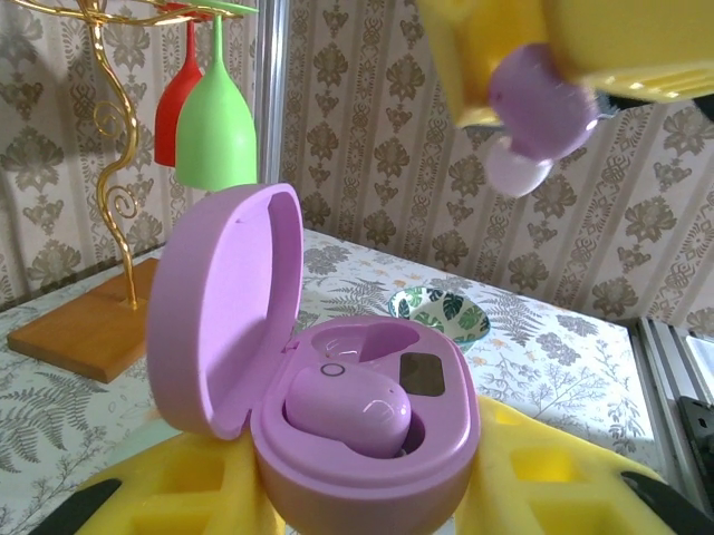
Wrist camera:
3D dist the case at pixel x=368, y=457 to the loose earbud at pixel x=541, y=112 (mm): 62
3D dist the seated earbud at pixel x=346, y=410 to the leaf-patterned bowl at pixel x=438, y=315 (mm): 515
grip width for the seated earbud at pixel x=346, y=410 (mm): 13
real length of the seated earbud at pixel x=346, y=410 (mm): 20
camera-to-case at pixel x=368, y=457 distance (mm): 62
farthest of the loose earbud at pixel x=541, y=112 and the leaf-patterned bowl at pixel x=438, y=315: leaf-patterned bowl
